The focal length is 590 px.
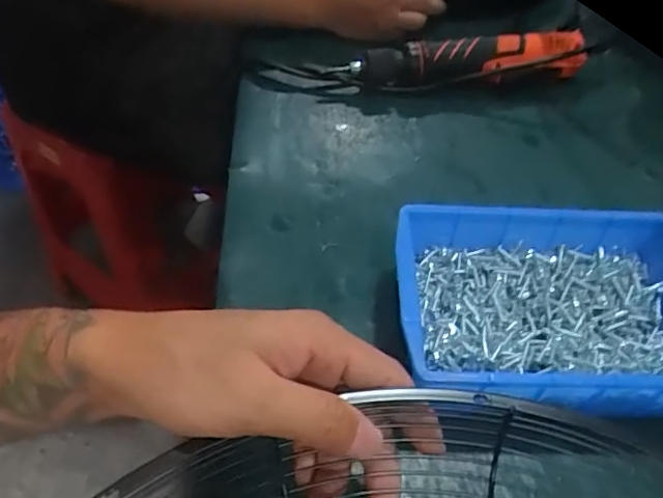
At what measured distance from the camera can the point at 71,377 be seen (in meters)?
0.27

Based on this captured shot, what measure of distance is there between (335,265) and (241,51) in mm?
278

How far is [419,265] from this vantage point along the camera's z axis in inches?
16.89

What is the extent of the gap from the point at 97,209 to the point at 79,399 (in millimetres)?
744

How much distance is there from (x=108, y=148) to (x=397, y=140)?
1.629 feet

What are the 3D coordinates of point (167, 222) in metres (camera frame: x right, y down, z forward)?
(-0.262, -0.042, 0.946)

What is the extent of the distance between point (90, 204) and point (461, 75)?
656mm

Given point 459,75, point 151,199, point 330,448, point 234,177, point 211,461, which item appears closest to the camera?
point 330,448

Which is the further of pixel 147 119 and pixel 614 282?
pixel 147 119

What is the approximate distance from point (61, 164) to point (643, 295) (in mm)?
836

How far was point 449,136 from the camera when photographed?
0.56m

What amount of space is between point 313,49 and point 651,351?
1.346 ft

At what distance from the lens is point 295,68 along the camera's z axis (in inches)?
22.70

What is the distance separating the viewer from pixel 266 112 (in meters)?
0.54

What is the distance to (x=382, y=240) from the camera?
45.7 cm

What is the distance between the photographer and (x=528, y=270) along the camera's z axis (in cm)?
42.4

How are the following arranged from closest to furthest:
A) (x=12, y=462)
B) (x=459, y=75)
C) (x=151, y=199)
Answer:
(x=459, y=75), (x=151, y=199), (x=12, y=462)

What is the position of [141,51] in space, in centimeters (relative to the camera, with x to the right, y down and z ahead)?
(-20.6, -21.4, 64.2)

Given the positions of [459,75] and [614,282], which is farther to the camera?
[459,75]

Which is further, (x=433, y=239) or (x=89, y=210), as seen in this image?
(x=89, y=210)

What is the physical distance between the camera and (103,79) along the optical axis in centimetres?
70.8

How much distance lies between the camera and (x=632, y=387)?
0.34 metres

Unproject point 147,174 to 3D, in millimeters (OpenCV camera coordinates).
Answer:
(-270, -109, 872)
